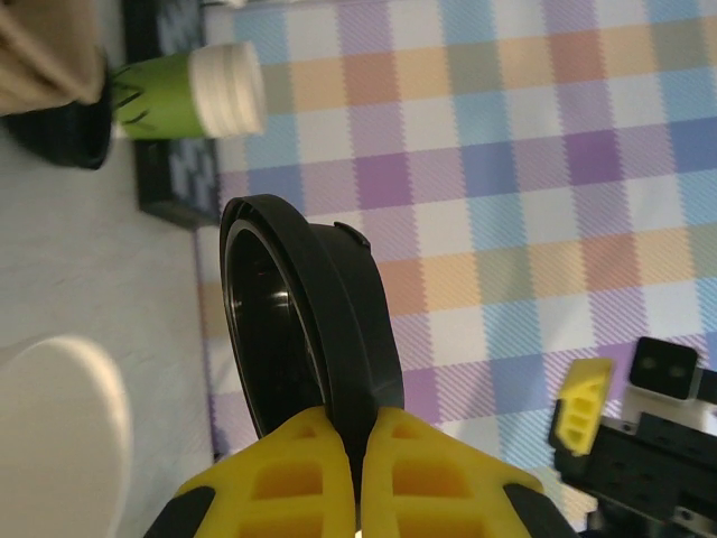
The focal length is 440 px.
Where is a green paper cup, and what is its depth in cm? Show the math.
Position in the image: (205, 92)
Edge pixels: (183, 54), (193, 136)
Span in the image = √((193 - 183)² + (136 - 54)²) = 83 px
Actual span ≈ 7.2 cm
Distance = focal length × actual span / span in the image = 440 × 7.2 / 83 = 38.2 cm
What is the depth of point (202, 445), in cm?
57.6
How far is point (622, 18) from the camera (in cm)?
74.5
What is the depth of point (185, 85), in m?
0.39
